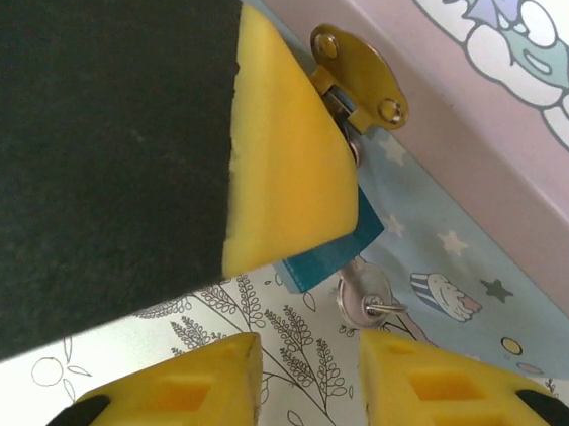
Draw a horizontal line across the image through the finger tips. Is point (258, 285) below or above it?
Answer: above
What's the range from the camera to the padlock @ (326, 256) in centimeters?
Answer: 7.4 cm
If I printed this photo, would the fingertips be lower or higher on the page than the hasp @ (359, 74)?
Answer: lower
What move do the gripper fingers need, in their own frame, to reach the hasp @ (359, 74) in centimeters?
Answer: right 0.8 cm / up 6.3 cm / back 0.2 cm
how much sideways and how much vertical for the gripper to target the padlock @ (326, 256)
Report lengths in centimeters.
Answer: right 0.3 cm / up 3.1 cm
